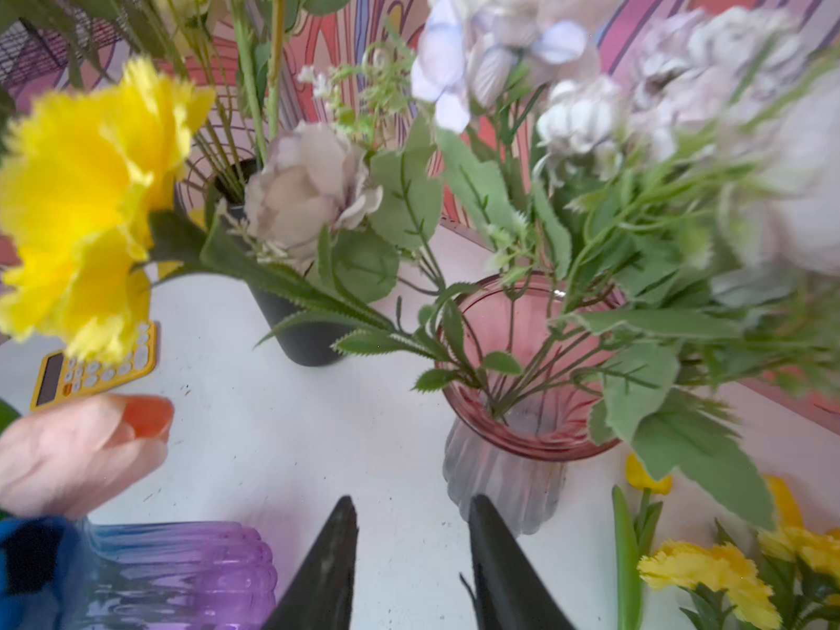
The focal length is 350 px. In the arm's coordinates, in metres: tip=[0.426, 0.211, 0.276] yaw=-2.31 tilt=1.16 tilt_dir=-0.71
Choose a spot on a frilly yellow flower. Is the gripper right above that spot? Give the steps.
Frilly yellow flower: at (89, 171)
Where the gripper would land: (429, 594)
Gap right in the picture ~ -0.066 m
Gap up in the picture ~ 0.048 m
Picture right, in the arm's axes = (cos(yaw), sin(yaw)) = (cos(-2.31), sin(-2.31)) = (-0.674, -0.739)
Picture up, in the arm's axes = (-sin(yaw), cos(yaw)) = (0.739, -0.674)
Move = gap right * picture right + gap up * picture up = -0.066 * (-0.674, -0.739) + 0.048 * (0.739, -0.674) = (0.080, 0.016) m
New position = tip + move = (0.426, 0.211) + (0.080, 0.016) = (0.506, 0.227) m
Length of the move = sqrt(0.080**2 + 0.016**2) = 0.082 m
Lined up (within 0.02 m)? 0.082 >= 0.02, so no
